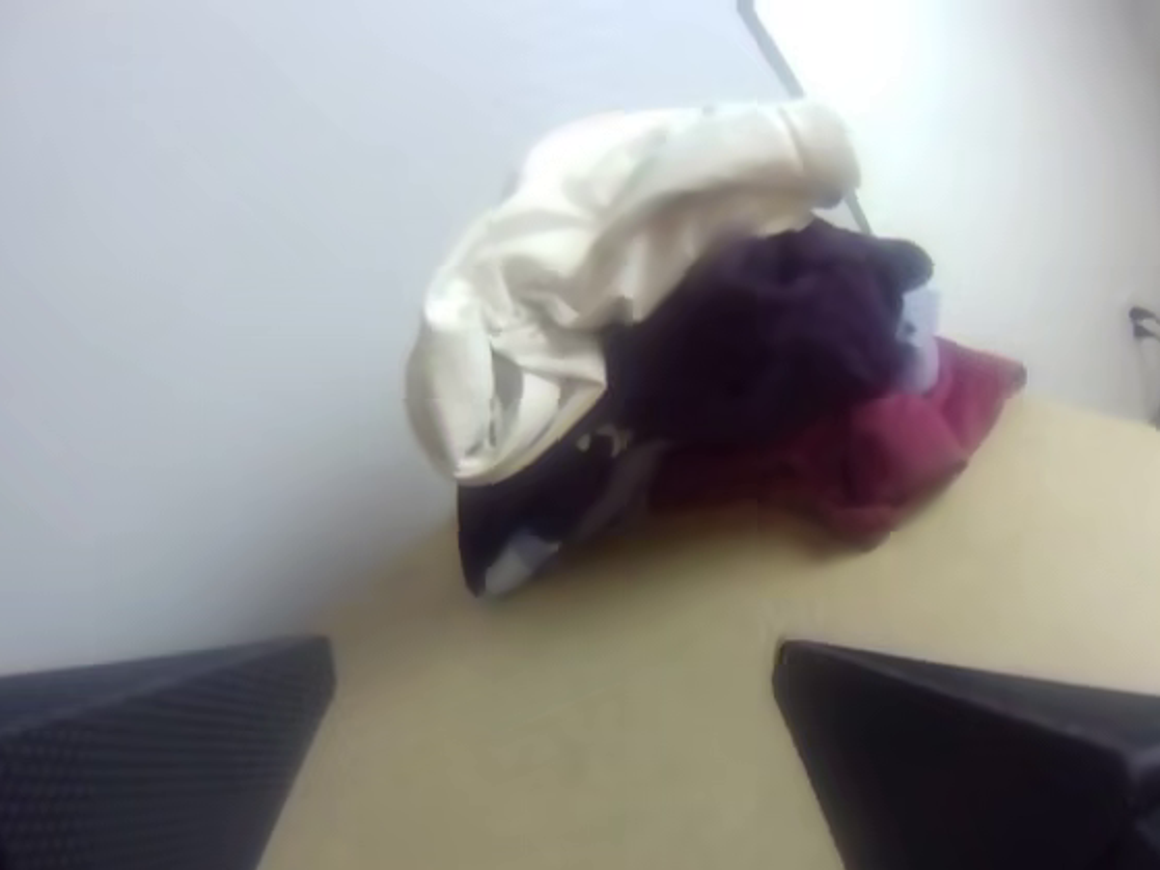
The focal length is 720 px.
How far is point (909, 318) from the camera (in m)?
0.264
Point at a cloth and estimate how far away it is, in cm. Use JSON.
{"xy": [658, 185], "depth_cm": 26.0}
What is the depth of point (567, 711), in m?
0.298
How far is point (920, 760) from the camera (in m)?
0.067
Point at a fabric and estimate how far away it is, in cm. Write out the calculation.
Pixel: (762, 351)
Opposite edges: (733, 245), (811, 422)
Size in the image = √((811 - 733)² + (422 - 245)²) = 193 px
True size ≈ 7.7 cm
Depth = focal length × true size / size in the image = 720 × 7.7 / 193 = 28.7 cm
